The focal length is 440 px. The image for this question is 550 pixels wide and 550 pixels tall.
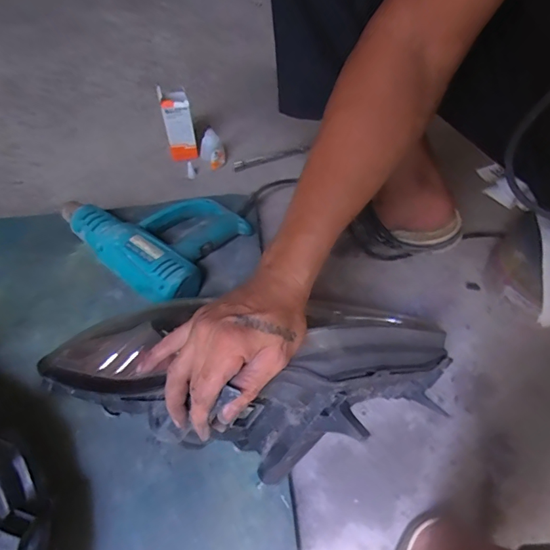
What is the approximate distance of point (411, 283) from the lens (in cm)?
71.1

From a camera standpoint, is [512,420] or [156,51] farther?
[156,51]

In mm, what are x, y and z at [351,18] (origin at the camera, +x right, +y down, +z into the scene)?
(80, -268, 456)

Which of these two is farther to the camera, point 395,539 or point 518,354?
point 518,354

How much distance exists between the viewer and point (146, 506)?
49.2 cm

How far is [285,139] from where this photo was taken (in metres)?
0.836

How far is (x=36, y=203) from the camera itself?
751 millimetres

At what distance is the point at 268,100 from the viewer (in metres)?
0.897

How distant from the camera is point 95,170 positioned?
79.8cm

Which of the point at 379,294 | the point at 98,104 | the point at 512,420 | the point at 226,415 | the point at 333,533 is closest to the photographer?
the point at 226,415

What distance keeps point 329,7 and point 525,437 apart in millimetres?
583

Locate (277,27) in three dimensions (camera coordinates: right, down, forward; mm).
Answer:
(3, -298, 525)

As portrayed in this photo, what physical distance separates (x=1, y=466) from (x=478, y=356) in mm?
613

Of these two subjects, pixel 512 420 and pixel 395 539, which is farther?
pixel 512 420

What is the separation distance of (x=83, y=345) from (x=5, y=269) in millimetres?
246

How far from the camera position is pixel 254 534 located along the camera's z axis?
48.3 centimetres

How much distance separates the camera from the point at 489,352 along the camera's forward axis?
2.124ft

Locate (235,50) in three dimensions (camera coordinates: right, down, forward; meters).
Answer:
(-0.093, -0.534, 1.036)

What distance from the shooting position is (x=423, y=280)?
0.714 metres

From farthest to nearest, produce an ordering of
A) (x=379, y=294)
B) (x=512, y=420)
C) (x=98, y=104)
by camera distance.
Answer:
(x=98, y=104) > (x=379, y=294) > (x=512, y=420)

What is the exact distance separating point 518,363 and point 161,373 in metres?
0.525

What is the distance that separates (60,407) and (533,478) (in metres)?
0.600

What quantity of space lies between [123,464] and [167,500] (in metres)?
0.068
